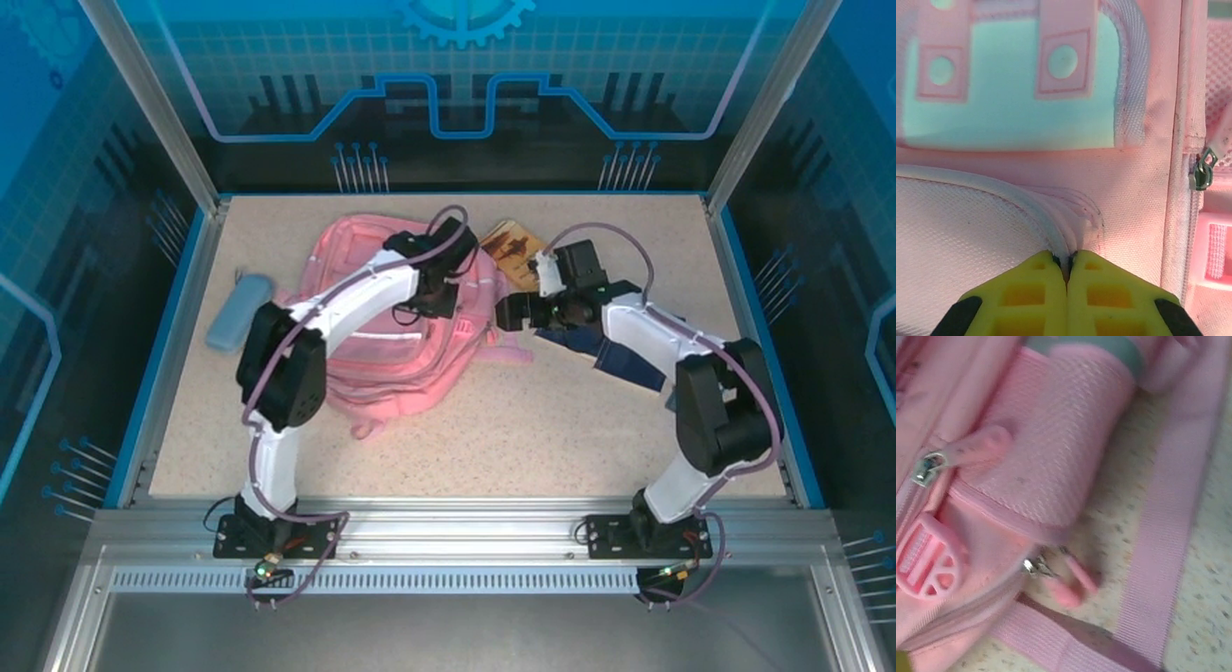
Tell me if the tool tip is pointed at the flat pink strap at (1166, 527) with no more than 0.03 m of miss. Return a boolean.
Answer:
False
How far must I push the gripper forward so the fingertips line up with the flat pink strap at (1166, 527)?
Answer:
~0.094 m.
